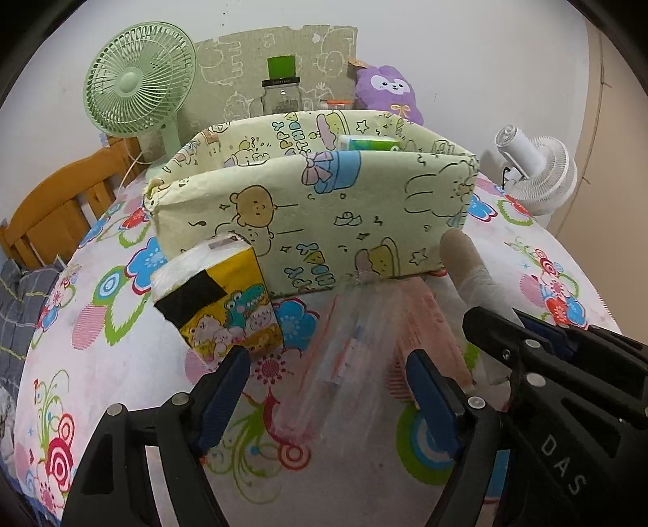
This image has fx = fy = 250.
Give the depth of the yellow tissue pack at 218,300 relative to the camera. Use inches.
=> Looks like 4.1 inches.
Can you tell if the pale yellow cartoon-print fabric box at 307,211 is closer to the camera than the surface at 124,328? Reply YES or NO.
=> YES
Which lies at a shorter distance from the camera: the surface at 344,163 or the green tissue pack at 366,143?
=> The surface at 344,163 is nearer.
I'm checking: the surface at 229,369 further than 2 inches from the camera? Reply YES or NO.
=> YES
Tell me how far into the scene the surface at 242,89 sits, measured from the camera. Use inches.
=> 16.5 inches, roughly.
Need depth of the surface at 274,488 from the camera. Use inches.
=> 3.6 inches.
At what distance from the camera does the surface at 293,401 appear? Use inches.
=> About 5.0 inches.
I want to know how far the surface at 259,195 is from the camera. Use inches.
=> 4.2 inches.
